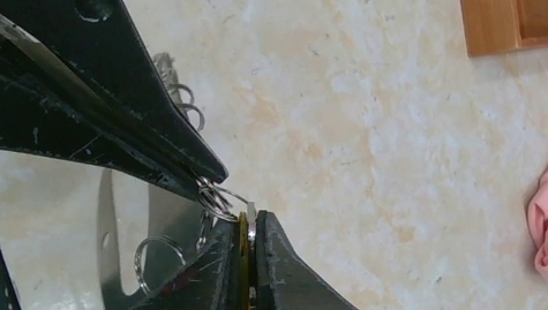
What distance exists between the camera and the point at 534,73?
500mm

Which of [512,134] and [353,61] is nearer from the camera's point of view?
[353,61]

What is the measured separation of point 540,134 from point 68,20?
518 mm

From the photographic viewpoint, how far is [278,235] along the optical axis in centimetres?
12.0

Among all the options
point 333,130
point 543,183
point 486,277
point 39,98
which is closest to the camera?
point 39,98

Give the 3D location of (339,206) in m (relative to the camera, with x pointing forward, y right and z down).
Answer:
(0.374, 0.049, 0.039)

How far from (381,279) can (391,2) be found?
0.221 m

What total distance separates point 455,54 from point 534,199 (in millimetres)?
165

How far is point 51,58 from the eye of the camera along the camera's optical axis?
0.096 m

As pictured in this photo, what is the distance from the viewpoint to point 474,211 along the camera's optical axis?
0.452 m

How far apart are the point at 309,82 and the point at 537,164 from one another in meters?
0.283

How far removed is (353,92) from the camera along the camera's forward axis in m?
0.382

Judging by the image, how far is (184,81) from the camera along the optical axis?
1.024ft

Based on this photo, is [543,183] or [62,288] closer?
[62,288]

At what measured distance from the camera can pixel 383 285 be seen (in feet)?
1.296

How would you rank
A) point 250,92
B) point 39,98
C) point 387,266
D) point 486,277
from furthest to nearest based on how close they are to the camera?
point 486,277
point 387,266
point 250,92
point 39,98

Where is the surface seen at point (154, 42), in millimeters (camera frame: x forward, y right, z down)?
(302, -73, -69)

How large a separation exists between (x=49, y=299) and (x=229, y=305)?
0.227 meters

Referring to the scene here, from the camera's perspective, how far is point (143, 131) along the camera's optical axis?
12.0cm

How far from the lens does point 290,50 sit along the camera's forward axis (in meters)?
0.353

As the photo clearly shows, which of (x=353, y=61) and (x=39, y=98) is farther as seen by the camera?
(x=353, y=61)

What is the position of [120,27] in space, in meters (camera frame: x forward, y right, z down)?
(0.095, -0.030, -0.025)

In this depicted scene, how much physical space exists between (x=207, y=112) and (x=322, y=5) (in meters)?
0.124
